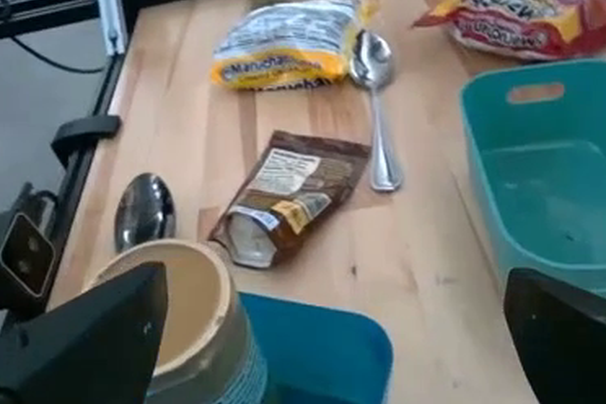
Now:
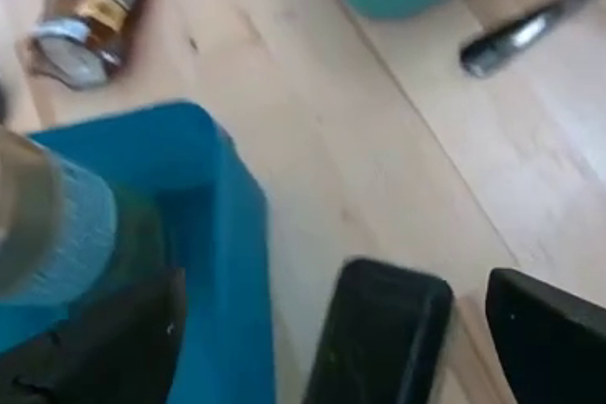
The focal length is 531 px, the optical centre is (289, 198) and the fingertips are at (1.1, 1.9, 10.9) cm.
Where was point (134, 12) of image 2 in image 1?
[312, 225]
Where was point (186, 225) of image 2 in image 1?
out of view
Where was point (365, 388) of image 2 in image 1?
out of view
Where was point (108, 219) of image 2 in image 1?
[259, 391]
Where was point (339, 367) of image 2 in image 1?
out of view
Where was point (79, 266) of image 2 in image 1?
out of view
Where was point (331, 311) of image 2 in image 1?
out of view
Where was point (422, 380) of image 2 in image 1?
out of view
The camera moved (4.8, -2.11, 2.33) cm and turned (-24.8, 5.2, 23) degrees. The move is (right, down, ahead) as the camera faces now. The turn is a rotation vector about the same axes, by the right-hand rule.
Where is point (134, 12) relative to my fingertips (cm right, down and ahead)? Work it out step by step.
Match in image 1: (312, 225)
Lens distortion: small
With the camera's turn undone = (312, 225) rotated by (24.8, -5.2, -23) degrees = (225, -11)
Shift in x = 225 - 134 = 91 px
Pixels from centre = 225 - 289 = -64 px
Depth = (focal length × move right - pixels from centre × move ahead) / shift = (531 × 4.8 - (-64) × 2.33) / 91 = (2548.8 - (-149.12)) / 91 = 2697.92 / 91 = 29.6 cm
Right of the camera = (x - centre x) × depth / focal length = (134 - 289) × 29.6 / 531 = -8.6 cm
Down from the camera = (y - centre y) × depth / focal length = (12 - 198) × 29.6 / 531 = -10.4 cm
From the fingertips = (right, down, depth) - fingertips = (-8.6, -10.4, 29.6) - (1.1, 1.9, 10.9) = (-9.7, -12.3, 18.7) cm
Between the fingers? no
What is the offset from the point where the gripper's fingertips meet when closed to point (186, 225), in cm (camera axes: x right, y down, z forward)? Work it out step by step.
Match in image 1: out of view, so can't triangulate
Depth ≈ 25.1 cm
Right of the camera = (x - centre x) × depth / focal length = (186 - 289) × 25.1 / 531 = -4.9 cm
Down from the camera = (y - centre y) × depth / focal length = (225 - 198) × 25.1 / 531 = 1.3 cm
From the fingertips = (right, down, depth) - fingertips = (-4.9, 1.3, 25.1) - (1.1, 1.9, 10.9) = (-6.0, -0.6, 14.2) cm
Between the fingers? no
